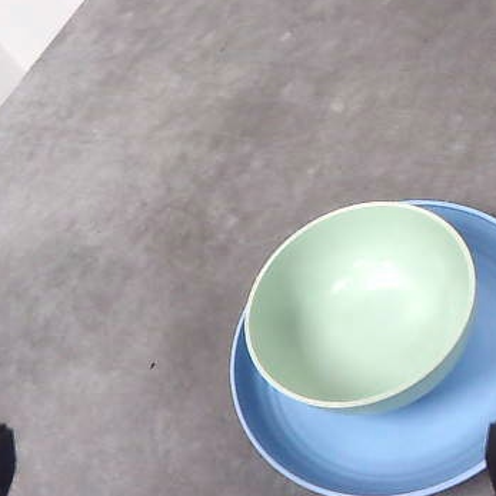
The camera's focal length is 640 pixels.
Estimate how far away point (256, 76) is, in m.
0.622
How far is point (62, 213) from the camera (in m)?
0.646
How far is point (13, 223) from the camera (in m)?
0.676
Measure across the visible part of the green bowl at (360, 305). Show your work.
Real span ≈ 13.1 cm
Edge pixels: (247, 305), (472, 305)
Span in pixels = 472 - 247 = 225 px
